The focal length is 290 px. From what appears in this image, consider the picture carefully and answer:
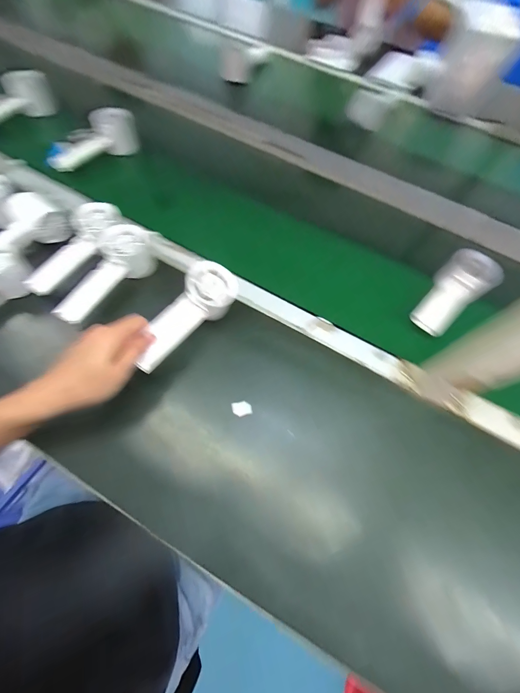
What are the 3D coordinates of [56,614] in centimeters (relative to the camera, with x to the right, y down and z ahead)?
(-26.3, 34.5, 37.6)

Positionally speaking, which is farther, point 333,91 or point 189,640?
point 333,91

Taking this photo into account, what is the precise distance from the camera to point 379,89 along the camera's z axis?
72.4 centimetres

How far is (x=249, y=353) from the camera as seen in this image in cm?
43.7

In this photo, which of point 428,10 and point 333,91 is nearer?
point 333,91

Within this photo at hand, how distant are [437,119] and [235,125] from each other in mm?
540

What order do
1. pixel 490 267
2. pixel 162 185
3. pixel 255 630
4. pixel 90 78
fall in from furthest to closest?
pixel 255 630
pixel 90 78
pixel 162 185
pixel 490 267

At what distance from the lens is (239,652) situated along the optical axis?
1.00 meters

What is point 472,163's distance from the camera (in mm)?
832

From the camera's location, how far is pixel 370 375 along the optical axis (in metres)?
0.45

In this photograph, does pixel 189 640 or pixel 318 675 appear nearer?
pixel 189 640

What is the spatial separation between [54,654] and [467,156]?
1.33 m

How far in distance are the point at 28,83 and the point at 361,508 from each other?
38.80 inches

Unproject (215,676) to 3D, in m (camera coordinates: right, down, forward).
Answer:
(-0.148, 1.083, 0.965)

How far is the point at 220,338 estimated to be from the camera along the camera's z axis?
1.374 feet

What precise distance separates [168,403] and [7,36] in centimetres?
105.3

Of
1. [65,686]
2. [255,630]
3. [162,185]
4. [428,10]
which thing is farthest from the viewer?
[255,630]

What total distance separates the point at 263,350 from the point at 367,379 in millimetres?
168

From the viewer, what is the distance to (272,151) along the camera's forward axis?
63.9 centimetres

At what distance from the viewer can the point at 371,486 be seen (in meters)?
0.45

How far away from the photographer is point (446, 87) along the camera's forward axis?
722mm

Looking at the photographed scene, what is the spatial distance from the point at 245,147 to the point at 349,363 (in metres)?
0.54

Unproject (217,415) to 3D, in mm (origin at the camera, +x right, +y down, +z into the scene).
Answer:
(-68, 110, 464)
